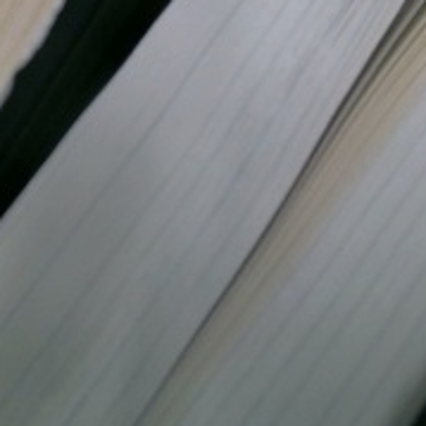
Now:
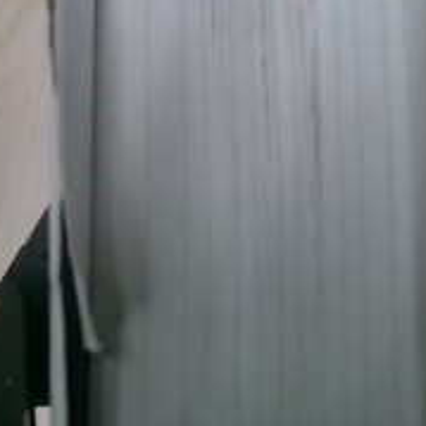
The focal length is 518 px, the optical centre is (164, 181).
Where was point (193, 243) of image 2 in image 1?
out of view
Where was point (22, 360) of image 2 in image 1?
on the gripper
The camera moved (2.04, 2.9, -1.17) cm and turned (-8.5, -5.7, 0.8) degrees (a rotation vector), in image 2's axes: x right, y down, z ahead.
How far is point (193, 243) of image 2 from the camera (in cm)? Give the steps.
Same point in image 1: out of view, so can't triangulate
Estimated depth ≈ 6.5 cm
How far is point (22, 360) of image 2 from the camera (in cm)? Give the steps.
Same point in image 1: it moves with the camera, so can't triangulate
Estimated depth ≈ 6.3 cm
